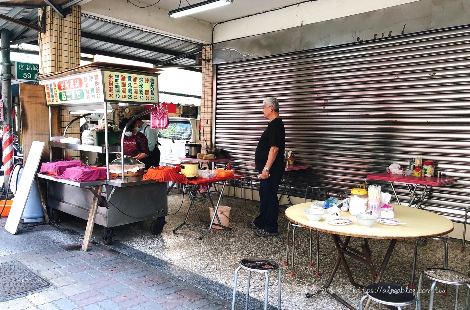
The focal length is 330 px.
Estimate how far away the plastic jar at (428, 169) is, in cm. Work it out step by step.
Opposite edges: (428, 160), (428, 177)
True span ≈ 25.6 cm
Span in pixels = 177 − 160 = 17 px
Distance = focal length × true span / span in pixels = 330 × 25.6 / 17 = 496.9 cm
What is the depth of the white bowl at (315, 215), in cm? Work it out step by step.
Opposite edges: (303, 211), (323, 213)
True span ≈ 16.8 cm
Span in pixels = √((323 − 303)² + (213 − 211)²) = 20 px
Distance = focal length × true span / span in pixels = 330 × 16.8 / 20 = 277.2 cm
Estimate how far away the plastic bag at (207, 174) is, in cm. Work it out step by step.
Opposite edges: (198, 173), (216, 173)
True span ≈ 28.3 cm
Span in pixels = 216 − 198 = 18 px
Distance = focal length × true span / span in pixels = 330 × 28.3 / 18 = 518.8 cm
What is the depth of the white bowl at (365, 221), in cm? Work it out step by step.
Opposite edges: (355, 216), (376, 217)
True span ≈ 16.7 cm
Span in pixels = √((376 − 355)² + (217 − 216)²) = 21 px
Distance = focal length × true span / span in pixels = 330 × 16.7 / 21 = 262.4 cm
